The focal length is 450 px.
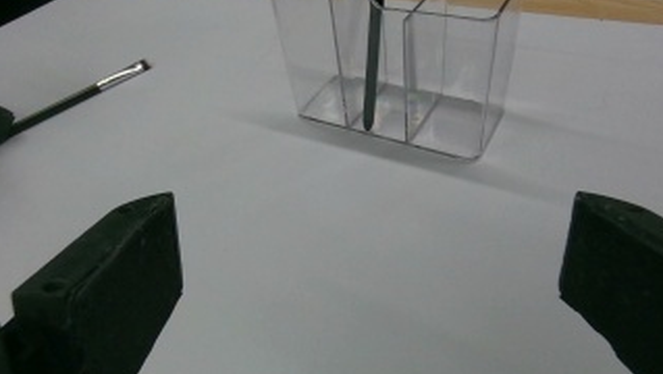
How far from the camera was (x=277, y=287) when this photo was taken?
0.711 ft

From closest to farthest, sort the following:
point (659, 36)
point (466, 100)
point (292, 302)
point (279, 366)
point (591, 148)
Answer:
point (279, 366) < point (292, 302) < point (466, 100) < point (591, 148) < point (659, 36)

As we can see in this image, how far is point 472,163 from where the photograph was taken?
0.848 ft

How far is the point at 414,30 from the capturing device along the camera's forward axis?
0.22 meters

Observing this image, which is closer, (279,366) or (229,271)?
(279,366)

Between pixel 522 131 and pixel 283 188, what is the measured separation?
14.7 centimetres

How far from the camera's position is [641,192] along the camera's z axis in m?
0.23

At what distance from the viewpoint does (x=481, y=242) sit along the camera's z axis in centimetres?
22.0

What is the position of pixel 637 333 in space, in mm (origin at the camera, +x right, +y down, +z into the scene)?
(55, 26, 81)

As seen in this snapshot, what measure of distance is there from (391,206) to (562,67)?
0.570 ft

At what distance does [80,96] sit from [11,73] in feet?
0.39

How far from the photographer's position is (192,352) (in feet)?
0.65

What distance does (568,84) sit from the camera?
11.77 inches

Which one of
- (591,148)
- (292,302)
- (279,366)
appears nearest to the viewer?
(279,366)

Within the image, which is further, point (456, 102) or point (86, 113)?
point (86, 113)

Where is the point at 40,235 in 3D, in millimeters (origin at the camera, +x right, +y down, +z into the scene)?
(-172, 29, 264)

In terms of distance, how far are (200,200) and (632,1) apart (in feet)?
1.37

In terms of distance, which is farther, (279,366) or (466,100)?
(466,100)

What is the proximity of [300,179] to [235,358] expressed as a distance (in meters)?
0.11

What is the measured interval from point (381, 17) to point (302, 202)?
0.348 feet

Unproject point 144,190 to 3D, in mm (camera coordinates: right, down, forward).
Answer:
(-117, 2, 281)

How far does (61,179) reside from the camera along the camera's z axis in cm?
30.1

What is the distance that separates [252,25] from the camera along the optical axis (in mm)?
430
